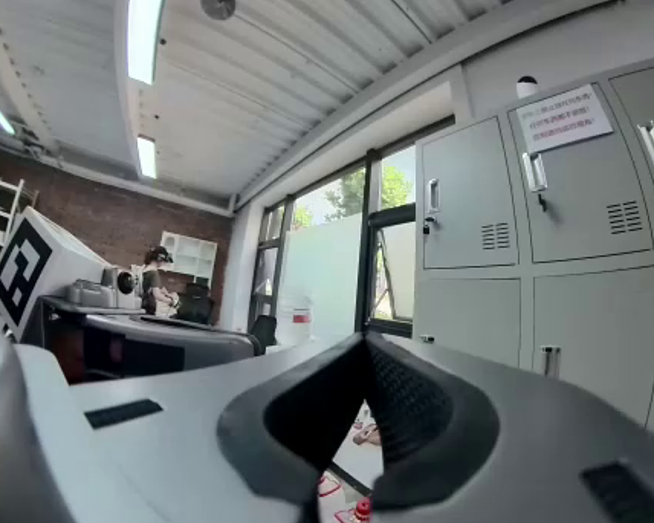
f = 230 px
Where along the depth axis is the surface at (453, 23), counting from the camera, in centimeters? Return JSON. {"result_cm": 80.9}
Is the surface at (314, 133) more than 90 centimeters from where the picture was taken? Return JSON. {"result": true}
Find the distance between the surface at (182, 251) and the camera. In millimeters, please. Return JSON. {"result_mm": 4019}
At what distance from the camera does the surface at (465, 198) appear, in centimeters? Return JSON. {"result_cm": 52.5}
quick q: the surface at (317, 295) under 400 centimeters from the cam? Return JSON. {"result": true}
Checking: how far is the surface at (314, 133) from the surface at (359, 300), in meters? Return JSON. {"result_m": 1.632}
